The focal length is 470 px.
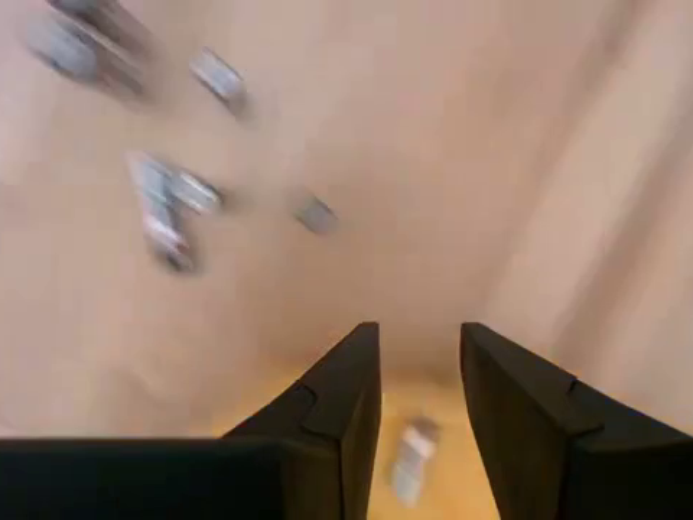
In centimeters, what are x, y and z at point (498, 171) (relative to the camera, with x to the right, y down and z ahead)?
(6.5, -3.8, 19.6)

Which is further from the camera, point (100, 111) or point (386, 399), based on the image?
point (386, 399)

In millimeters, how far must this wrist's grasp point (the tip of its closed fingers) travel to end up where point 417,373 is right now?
101

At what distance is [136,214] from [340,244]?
0.261ft

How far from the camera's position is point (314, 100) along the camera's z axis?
18.6 centimetres

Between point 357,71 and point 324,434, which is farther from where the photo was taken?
point 357,71

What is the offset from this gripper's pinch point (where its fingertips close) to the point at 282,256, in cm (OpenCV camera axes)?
(-4.3, -2.2, 8.4)

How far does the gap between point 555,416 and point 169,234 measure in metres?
0.157

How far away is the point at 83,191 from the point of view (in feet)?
0.600

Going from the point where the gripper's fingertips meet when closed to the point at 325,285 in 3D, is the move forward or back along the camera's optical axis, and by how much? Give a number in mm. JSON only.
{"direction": "forward", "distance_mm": 88}

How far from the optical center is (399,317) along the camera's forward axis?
0.200 m

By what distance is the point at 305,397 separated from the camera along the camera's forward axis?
6.9cm

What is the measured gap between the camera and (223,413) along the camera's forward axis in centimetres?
19.9

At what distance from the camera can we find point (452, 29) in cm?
18.7

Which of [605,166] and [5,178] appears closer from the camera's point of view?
[5,178]

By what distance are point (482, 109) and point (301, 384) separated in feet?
0.518

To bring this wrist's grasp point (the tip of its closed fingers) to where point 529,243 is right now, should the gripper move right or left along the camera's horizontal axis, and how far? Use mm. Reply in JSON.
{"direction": "right", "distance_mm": 63}

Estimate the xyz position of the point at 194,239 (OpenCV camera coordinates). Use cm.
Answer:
(-6.0, -0.8, 18.9)

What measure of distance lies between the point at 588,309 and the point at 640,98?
97mm

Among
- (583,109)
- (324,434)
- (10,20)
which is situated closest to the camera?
(324,434)

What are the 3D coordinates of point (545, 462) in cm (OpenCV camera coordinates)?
(2.8, 2.9, 6.4)

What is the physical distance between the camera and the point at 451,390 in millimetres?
207

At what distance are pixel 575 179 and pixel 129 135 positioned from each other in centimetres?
18.4

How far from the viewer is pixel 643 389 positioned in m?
0.216

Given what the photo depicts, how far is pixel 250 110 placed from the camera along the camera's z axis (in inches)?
7.26

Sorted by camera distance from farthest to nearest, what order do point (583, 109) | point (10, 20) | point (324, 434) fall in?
point (583, 109), point (10, 20), point (324, 434)

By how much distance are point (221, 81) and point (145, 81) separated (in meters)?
0.028
